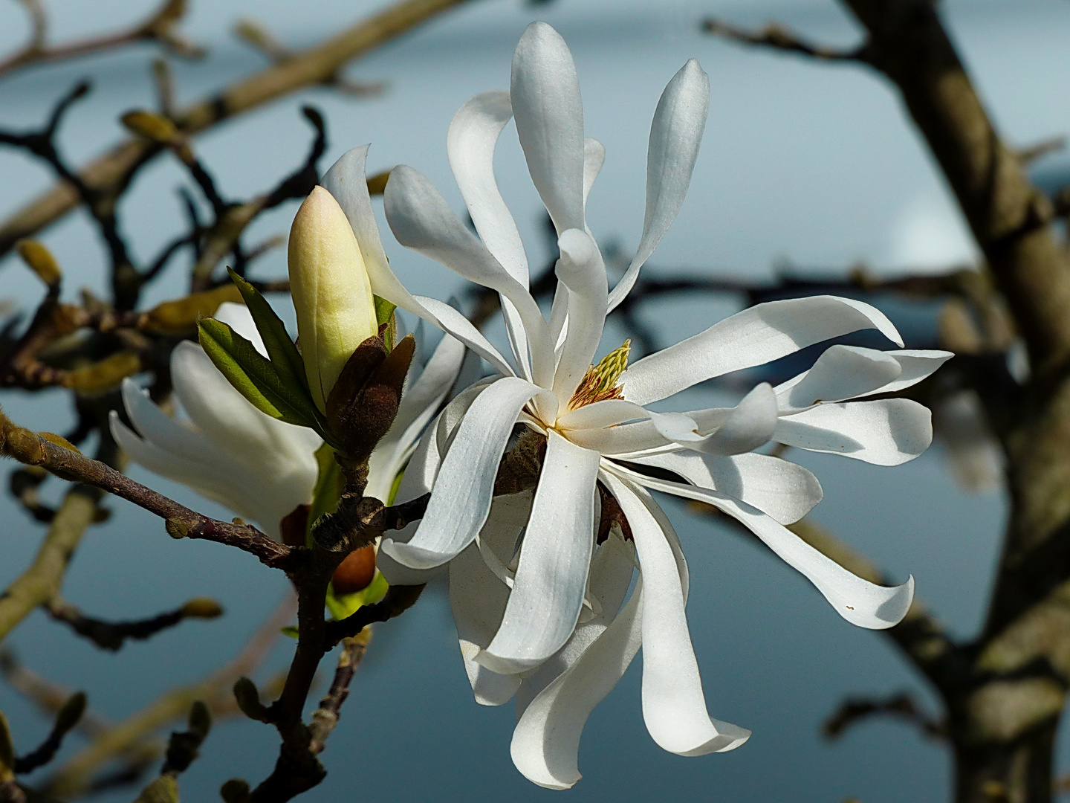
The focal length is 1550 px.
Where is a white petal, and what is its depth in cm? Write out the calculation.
Pixel: (800, 558)
Edge pixels: (603, 464), (903, 616)
Apparent size = √((903 - 603)² + (616 - 464)²) = 336 px
Physical size ≈ 4.2 cm
Depth = focal length · physical size / apparent size = 1550 · 4.2 / 336 = 19.4 cm
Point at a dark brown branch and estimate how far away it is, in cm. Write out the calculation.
Pixel: (129, 627)
Edge pixels: (53, 617), (221, 613)
Apparent size = √((221 - 53)² + (617 - 613)²) = 168 px
Physical size ≈ 3.2 cm
Depth = focal length · physical size / apparent size = 1550 · 3.2 / 168 = 29.5 cm
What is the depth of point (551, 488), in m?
0.184
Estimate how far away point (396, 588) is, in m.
0.202
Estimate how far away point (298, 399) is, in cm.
19.3
